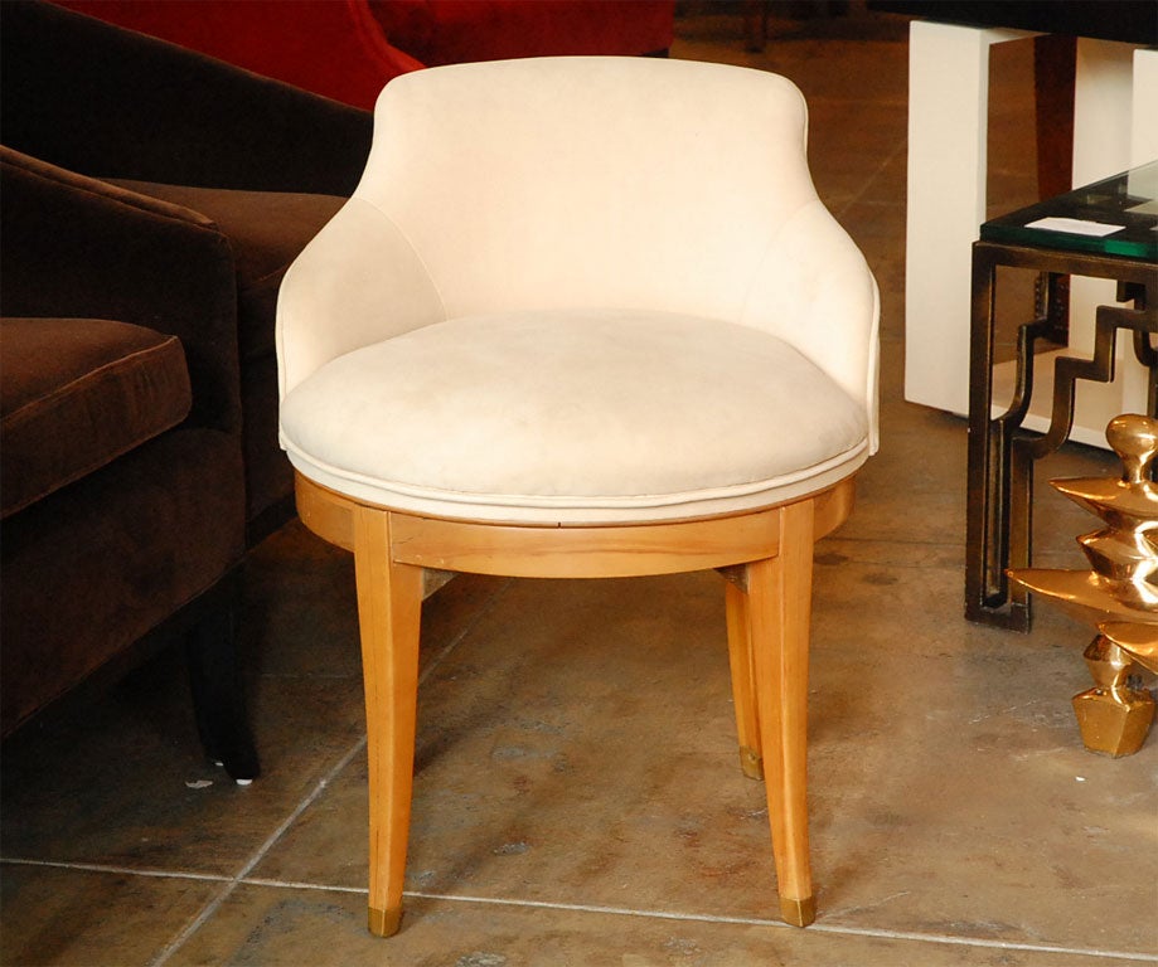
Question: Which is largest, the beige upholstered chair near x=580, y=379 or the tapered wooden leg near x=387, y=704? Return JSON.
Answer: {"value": "beige upholstered chair"}

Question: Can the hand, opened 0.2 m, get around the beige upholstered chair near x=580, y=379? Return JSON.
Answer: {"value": false}

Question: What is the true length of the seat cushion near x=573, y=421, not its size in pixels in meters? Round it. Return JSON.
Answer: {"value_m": 0.5}

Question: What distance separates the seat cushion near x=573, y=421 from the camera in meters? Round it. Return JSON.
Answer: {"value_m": 1.9}

